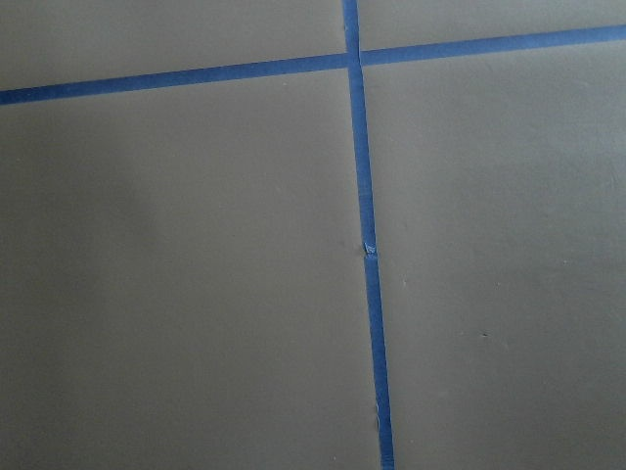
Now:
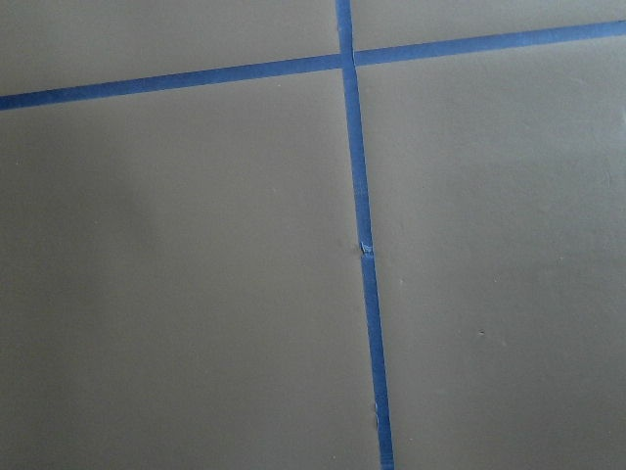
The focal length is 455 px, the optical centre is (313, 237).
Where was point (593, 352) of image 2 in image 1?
[595, 355]
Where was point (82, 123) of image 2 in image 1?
[84, 119]
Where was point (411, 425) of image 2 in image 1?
[412, 427]
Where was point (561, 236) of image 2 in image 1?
[565, 239]
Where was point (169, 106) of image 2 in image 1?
[173, 103]
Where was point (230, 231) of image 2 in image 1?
[233, 230]
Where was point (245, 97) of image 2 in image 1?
[249, 95]
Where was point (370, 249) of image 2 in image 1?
[373, 250]
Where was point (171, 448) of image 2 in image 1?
[170, 449]
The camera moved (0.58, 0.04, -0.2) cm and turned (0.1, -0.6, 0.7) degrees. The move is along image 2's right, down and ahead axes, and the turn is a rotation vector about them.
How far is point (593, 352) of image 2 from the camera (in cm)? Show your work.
Same point in image 1: (595, 355)
Lens distortion: small
With the camera's turn undone = (595, 355) rotated by (-0.1, 0.6, -0.7) degrees = (603, 353)
Parallax in x = 603 - 593 = 10 px
Pixels from centre = 603 - 313 = 290 px
Depth = (focal length * move right - pixels from centre * move ahead) / parallax = (455 * 0.58 - 290 * (-0.2)) / 10 = (263.9 - (-58)) / 10 = 321.9 / 10 = 32.2 cm
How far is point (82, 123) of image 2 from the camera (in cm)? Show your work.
Same point in image 1: (84, 119)
Lens distortion: small
With the camera's turn undone = (84, 119) rotated by (-0.1, 0.6, -0.7) degrees = (89, 123)
Parallax in x = 89 - 82 = 7 px, too small to triangulate
Estimated depth ≈ 33.0 cm
